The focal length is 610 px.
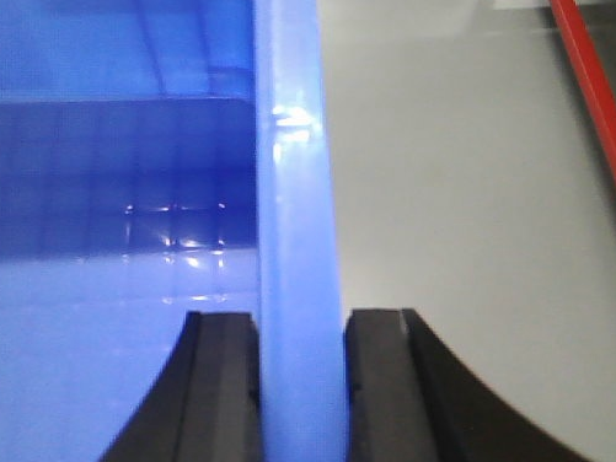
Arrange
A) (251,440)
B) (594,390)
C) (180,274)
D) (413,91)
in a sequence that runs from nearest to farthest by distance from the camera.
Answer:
(251,440) → (180,274) → (594,390) → (413,91)

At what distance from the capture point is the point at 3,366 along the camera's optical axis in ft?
0.854

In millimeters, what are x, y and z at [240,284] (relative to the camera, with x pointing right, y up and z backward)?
(-32, -25, -285)

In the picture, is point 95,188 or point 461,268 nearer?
point 95,188

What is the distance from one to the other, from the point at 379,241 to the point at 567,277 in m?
0.409

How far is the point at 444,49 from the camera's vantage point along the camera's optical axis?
1648mm

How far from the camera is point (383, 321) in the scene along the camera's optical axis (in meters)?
0.111

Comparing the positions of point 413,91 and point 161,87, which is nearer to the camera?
point 161,87

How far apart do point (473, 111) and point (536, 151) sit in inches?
7.23

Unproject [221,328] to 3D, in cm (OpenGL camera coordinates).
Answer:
(-1.5, -1.7, -10.8)

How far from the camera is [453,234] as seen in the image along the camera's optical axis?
4.556 feet

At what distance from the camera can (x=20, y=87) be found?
0.958ft

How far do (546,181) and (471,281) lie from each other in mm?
334

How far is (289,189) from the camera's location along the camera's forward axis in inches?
5.42

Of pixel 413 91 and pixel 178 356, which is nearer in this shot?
pixel 178 356

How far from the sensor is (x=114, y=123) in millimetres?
295

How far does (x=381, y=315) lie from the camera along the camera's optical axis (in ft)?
0.368

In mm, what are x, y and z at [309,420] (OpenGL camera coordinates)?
(0, -33, -108)

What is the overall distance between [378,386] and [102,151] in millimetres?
233

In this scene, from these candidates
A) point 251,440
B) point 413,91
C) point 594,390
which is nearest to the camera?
point 251,440

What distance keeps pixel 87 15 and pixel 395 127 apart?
4.337 feet

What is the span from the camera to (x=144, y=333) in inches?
10.96

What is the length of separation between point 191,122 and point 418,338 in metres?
0.224
